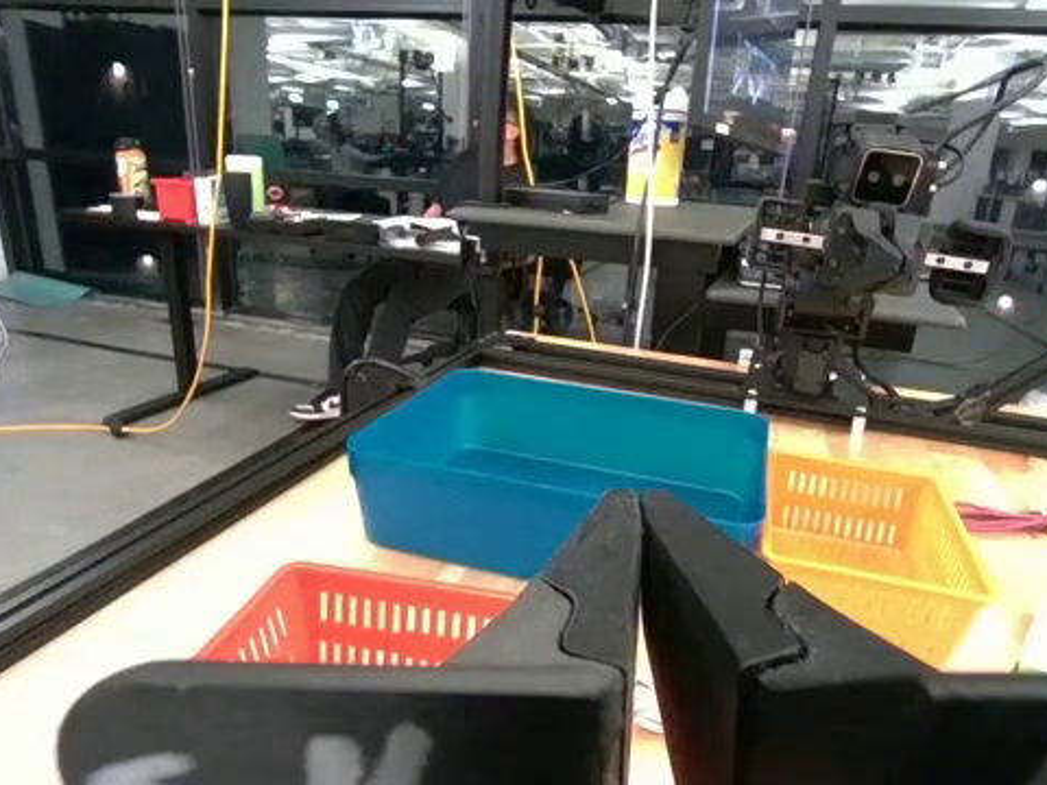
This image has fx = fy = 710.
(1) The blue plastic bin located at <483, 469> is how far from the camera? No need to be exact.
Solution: About 56 centimetres.
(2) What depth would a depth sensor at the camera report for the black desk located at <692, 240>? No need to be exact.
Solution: About 102 centimetres.
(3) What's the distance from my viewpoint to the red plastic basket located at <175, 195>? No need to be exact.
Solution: About 215 centimetres.
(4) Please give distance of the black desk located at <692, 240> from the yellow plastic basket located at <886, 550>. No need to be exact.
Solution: About 63 centimetres.
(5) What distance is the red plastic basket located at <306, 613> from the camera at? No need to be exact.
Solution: About 32 centimetres.
